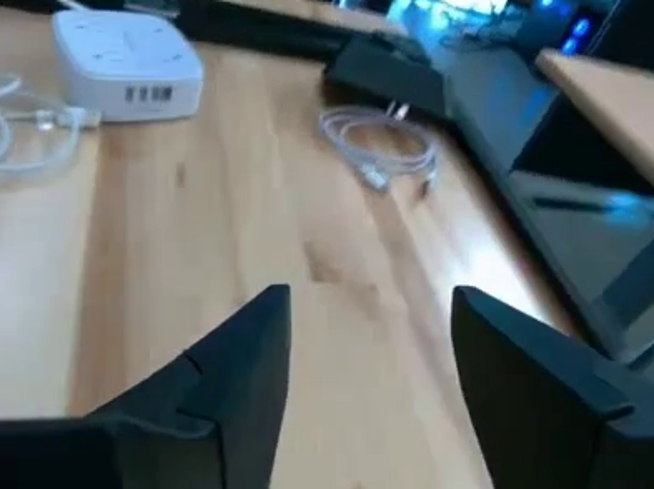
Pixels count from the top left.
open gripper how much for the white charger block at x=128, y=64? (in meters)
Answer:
0.104 meters.
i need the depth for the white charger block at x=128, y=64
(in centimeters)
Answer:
40.7 centimeters.
